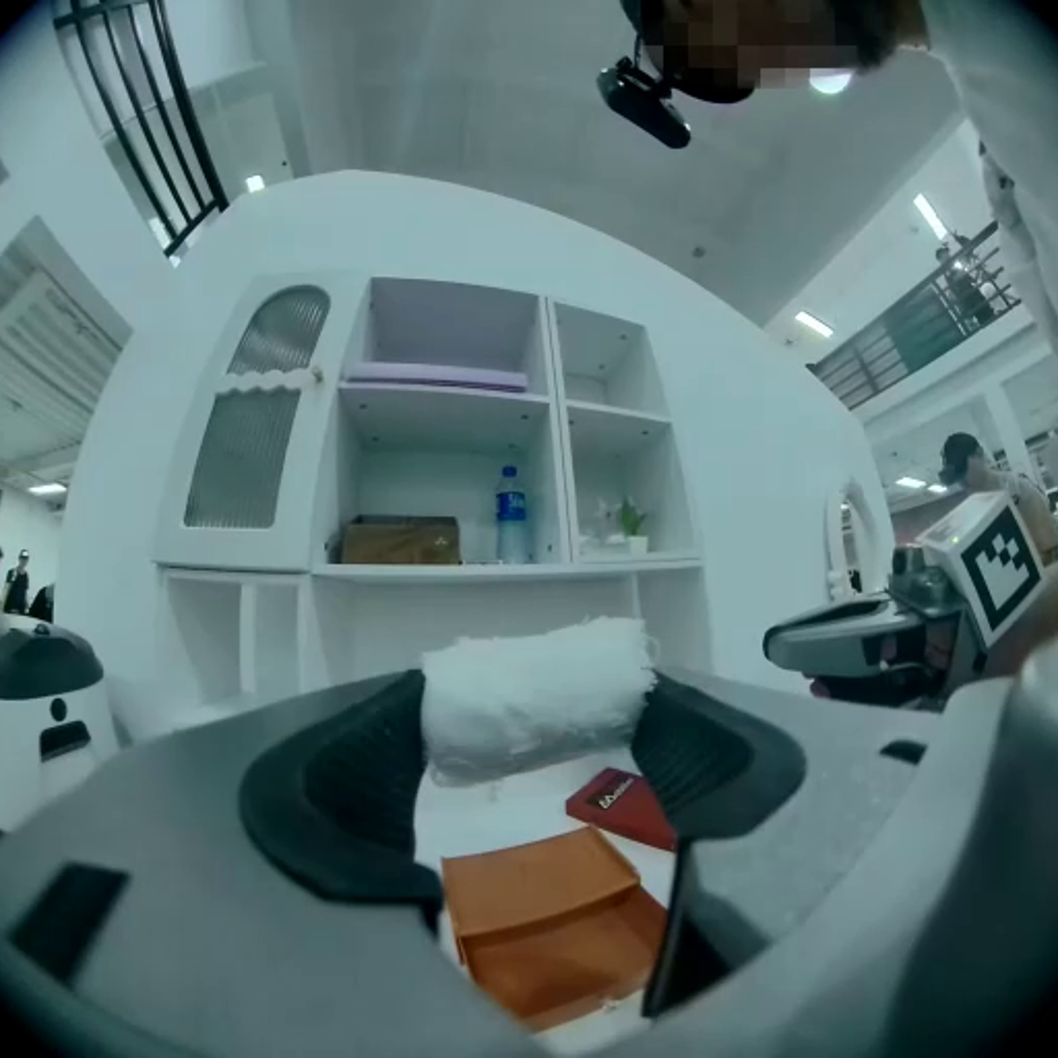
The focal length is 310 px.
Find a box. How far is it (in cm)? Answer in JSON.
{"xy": [375, 542], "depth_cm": 48.4}
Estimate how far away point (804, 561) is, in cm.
97.6
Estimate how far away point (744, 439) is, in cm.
104.3
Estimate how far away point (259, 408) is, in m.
0.42
